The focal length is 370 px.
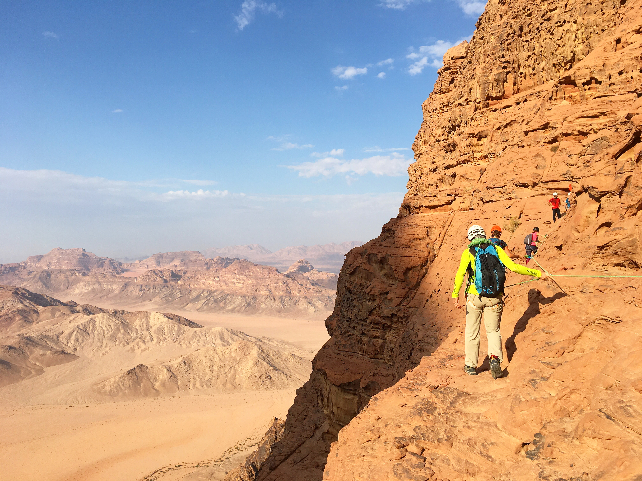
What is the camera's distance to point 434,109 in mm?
17219

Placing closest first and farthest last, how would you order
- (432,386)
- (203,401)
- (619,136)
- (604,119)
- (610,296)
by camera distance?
1. (610,296)
2. (432,386)
3. (619,136)
4. (604,119)
5. (203,401)

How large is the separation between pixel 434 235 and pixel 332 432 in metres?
8.60

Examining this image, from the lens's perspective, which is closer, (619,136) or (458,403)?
(458,403)

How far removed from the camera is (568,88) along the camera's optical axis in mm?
10477

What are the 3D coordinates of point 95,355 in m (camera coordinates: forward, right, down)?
(57.88, -35.64, 18.13)

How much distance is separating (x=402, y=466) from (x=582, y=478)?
158 cm

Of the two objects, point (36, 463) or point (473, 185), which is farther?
point (36, 463)

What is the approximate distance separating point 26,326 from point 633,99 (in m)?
87.9

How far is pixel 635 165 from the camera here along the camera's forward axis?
16.2 feet

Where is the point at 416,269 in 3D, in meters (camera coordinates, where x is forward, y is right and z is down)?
(12.34, 3.20, 0.98)

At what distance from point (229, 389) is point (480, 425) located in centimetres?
4794

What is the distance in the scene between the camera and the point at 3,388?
42.9m

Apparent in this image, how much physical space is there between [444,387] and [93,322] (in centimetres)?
7579

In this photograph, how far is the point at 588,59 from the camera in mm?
10102

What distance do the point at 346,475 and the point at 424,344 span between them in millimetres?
5539

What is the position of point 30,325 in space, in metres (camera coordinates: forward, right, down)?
(68.31, -54.15, 15.96)

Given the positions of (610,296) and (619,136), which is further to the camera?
(619,136)

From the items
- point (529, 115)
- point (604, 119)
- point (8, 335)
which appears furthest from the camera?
point (8, 335)

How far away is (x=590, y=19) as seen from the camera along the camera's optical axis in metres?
11.1

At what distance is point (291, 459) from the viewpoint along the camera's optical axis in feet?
48.0

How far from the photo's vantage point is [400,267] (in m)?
12.4

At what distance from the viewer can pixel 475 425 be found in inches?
156
